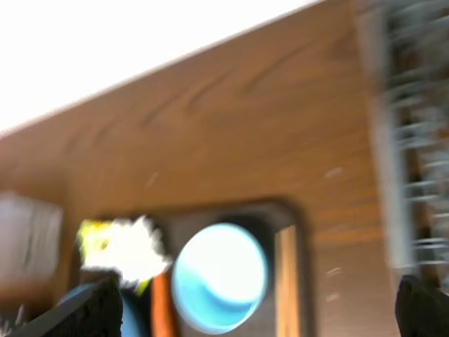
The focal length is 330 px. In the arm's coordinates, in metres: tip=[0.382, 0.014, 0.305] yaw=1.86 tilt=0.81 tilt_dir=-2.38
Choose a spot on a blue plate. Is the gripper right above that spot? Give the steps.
Blue plate: at (220, 266)
Spot straight below the gripper: (374, 284)
Error right in the picture ≈ -0.184 m
Error up in the picture ≈ 0.018 m
Picture right, in the arm's axes = (cos(yaw), sin(yaw)) = (cos(1.86), sin(1.86)) = (-0.285, 0.958)
Picture up, in the arm's axes = (-sin(yaw), cos(yaw)) = (-0.958, -0.285)
Move = error right × picture right + error up × picture up = -0.184 × (-0.285, 0.958) + 0.018 × (-0.958, -0.285) = (0.035, -0.181) m
New position = tip + move = (0.382, 0.014) + (0.035, -0.181) = (0.417, -0.167) m
Length of the move = √(0.035² + (-0.181)²) = 0.184 m
Lined up (within 0.02 m)? 0.184 ≥ 0.02, so no
